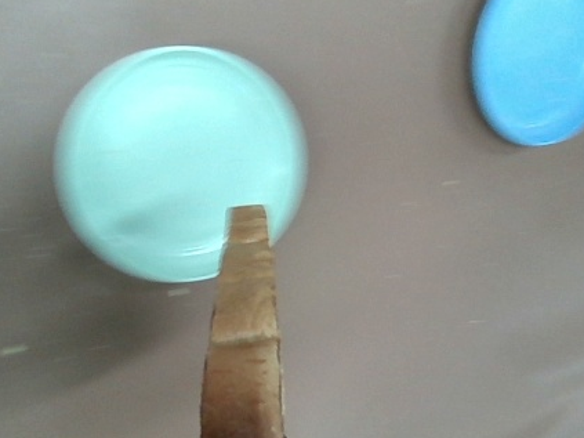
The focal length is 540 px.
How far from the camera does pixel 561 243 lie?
26.17 inches

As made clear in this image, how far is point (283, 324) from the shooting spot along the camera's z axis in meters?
0.557

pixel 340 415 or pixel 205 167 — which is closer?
pixel 205 167

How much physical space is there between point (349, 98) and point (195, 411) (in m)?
0.354

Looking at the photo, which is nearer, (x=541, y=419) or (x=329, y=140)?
(x=329, y=140)

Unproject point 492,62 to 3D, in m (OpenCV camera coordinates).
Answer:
(0.197, -0.152, 0.540)

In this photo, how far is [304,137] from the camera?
1.667 ft

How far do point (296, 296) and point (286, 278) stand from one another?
0.96 inches

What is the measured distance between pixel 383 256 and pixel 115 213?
0.922 ft

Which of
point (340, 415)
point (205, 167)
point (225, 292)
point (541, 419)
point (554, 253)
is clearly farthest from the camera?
point (541, 419)

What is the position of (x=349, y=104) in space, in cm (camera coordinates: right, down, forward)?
(5.5, -10.8, 51.9)

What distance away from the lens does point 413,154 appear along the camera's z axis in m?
0.558

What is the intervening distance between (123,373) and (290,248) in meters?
0.206

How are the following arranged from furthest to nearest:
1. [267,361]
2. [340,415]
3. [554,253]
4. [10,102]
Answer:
[554,253] → [340,415] → [10,102] → [267,361]

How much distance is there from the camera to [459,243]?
2.001 feet

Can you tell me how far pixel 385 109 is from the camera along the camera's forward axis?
1.754 ft

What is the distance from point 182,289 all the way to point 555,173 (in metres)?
0.445

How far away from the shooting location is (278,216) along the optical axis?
0.516 meters

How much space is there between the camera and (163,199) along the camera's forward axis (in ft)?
1.556

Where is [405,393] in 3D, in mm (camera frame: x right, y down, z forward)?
(139, 214, 645)

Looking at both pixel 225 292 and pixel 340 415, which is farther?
pixel 340 415

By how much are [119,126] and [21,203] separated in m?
0.104

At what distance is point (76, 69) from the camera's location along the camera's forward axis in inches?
16.96
